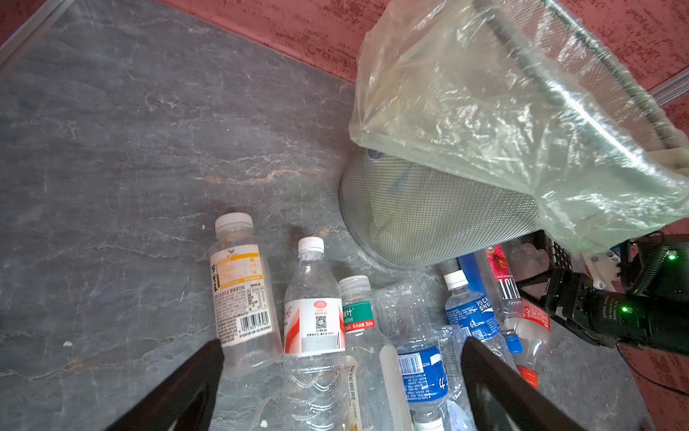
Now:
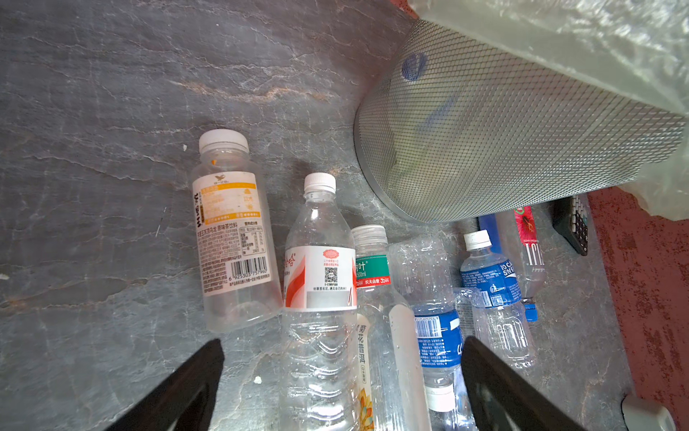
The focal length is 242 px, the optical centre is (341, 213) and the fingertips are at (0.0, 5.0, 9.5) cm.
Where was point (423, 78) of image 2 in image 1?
[383, 158]
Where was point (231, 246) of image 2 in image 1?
[240, 305]
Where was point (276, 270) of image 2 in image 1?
[277, 322]
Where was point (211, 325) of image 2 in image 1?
[225, 373]
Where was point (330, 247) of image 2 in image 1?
[319, 298]
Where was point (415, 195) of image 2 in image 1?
[393, 246]
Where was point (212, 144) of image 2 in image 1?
[225, 225]
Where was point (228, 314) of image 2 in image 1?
[238, 363]
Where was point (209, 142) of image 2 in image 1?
[223, 224]
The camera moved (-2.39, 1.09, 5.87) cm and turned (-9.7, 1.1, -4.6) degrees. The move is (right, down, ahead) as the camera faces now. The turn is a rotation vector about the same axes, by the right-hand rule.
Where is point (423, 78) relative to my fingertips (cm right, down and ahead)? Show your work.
Match in image 1: (383, 158)
Lens distortion: small, but non-square pixels can throw off triangulation
Depth ≈ 22.5 cm
Right of the camera ≈ 7.6 cm
Down from the camera ≈ -11.8 cm
From the fingertips = (right, down, depth) − fingertips = (7.6, -11.8, 22.5) − (0.0, 5.0, 9.5) = (7.6, -16.8, 13.0) cm
Between the fingers? no
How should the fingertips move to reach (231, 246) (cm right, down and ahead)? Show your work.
Match in image 1: (240, 305)
Lens distortion: small
Corrected for the turn = (240, 305) rotated by (9.7, -1.1, 4.6) degrees = (234, 253)
Disparity in y = 253 − 246 = 7 px, too small to triangulate
Depth ≈ 17.7 cm
Right of the camera = (x − centre x) × depth / focal length = (231 − 341) × 17.7 / 242 = -8.0 cm
Down from the camera = (y − centre y) × depth / focal length = (246 − 213) × 17.7 / 242 = 2.4 cm
From the fingertips = (right, down, depth) − fingertips = (-8.0, 2.4, 17.7) − (0.0, 5.0, 9.5) = (-8.0, -2.6, 8.2) cm
Between the fingers? no
